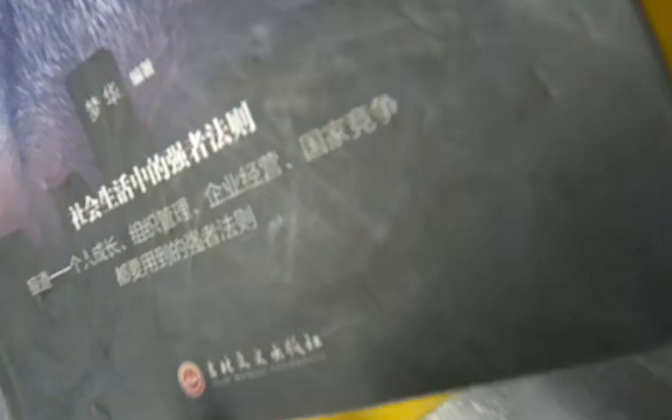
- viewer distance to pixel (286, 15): 8.3 centimetres
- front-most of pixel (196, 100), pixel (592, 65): pixel (592, 65)
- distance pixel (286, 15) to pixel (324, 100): 1.3 centimetres
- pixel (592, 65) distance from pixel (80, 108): 8.0 centimetres
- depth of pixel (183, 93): 9.1 centimetres
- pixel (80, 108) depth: 10.0 centimetres
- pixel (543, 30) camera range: 7.1 centimetres
